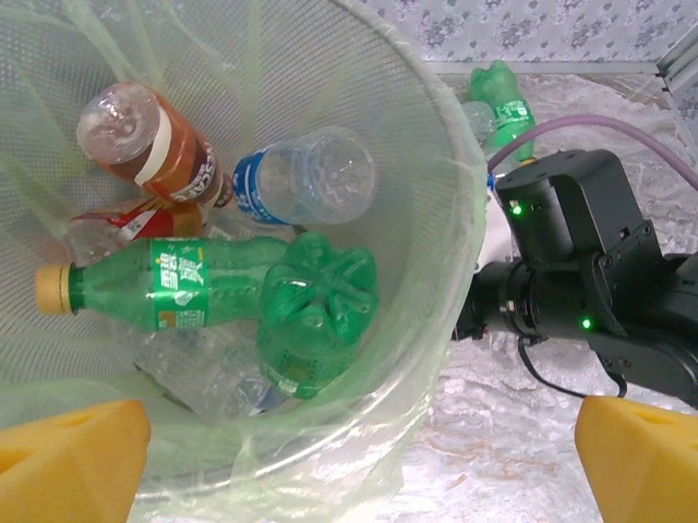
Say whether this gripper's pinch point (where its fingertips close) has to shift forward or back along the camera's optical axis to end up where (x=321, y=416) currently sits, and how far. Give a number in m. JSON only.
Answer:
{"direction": "forward", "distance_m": 0.057}

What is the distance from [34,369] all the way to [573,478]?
1.576ft

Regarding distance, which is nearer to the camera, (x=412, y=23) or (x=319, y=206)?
(x=319, y=206)

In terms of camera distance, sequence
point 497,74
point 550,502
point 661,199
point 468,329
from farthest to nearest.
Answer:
1. point 661,199
2. point 497,74
3. point 550,502
4. point 468,329

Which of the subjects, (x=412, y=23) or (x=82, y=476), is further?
(x=412, y=23)

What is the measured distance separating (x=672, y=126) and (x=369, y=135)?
61.0 centimetres

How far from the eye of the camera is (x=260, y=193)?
30.9 centimetres

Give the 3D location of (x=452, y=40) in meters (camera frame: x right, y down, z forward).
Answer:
(0.138, -0.312, 0.599)

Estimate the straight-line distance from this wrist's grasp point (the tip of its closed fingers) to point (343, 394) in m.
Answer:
0.071

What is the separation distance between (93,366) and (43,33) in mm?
190

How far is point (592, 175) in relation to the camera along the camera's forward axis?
232mm

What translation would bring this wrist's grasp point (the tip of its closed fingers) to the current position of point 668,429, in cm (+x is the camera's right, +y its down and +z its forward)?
(5.2, -0.6, -2.1)

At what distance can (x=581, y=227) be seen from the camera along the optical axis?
23.9cm

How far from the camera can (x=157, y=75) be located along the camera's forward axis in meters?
0.271

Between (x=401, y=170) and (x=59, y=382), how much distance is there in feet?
0.714

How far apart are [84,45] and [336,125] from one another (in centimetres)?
15.2

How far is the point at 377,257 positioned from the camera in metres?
0.308

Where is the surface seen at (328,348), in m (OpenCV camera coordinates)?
(-0.012, 0.040, 0.201)

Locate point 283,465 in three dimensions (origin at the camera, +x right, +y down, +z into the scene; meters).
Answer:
(-0.024, 0.067, 0.141)

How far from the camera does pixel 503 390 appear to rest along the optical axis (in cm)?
45.9

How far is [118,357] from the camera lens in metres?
0.296

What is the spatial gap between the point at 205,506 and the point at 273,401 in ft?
0.592

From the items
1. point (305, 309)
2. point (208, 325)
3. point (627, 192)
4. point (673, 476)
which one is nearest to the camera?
point (673, 476)

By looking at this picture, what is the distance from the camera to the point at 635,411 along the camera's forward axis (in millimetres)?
79

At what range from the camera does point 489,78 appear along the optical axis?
543mm

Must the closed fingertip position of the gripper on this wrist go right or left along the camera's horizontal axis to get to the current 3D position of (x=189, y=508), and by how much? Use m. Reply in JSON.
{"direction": "left", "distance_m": 0.056}

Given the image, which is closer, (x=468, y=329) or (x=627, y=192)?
(x=627, y=192)
